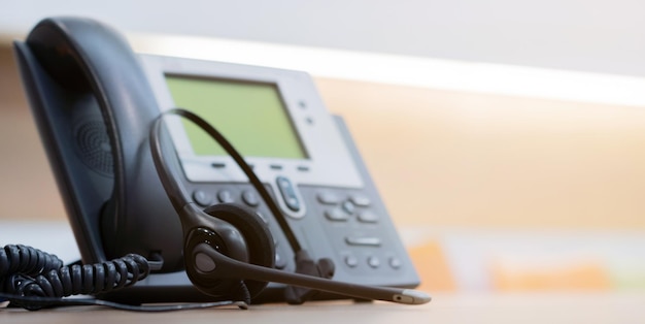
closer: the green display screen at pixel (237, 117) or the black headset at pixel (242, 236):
black headset
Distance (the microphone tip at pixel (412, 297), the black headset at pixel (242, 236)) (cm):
10
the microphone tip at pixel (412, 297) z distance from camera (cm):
65
